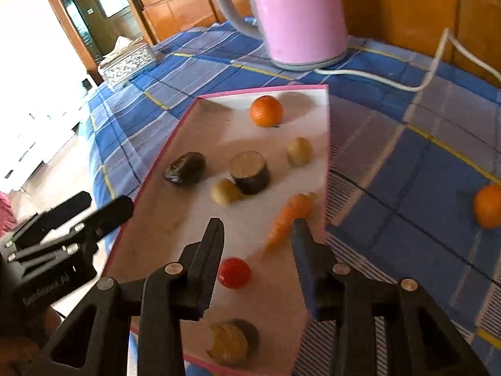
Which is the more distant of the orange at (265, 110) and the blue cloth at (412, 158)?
The orange
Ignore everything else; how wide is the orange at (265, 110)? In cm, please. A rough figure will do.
Around 4 centimeters
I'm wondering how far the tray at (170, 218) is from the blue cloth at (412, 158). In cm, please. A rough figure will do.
Around 26 centimeters
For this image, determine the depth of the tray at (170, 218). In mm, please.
Around 230 millimeters
